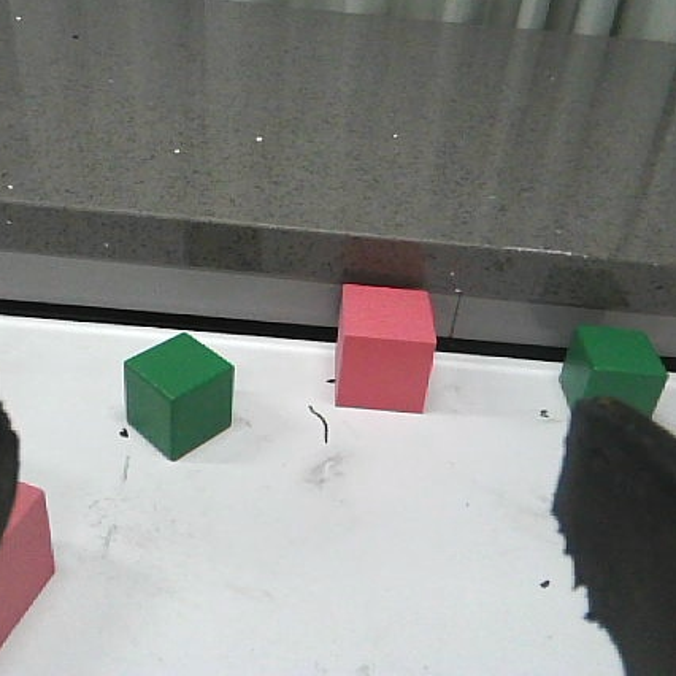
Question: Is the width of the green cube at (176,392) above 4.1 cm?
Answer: Yes

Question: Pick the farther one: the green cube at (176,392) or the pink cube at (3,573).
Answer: green cube

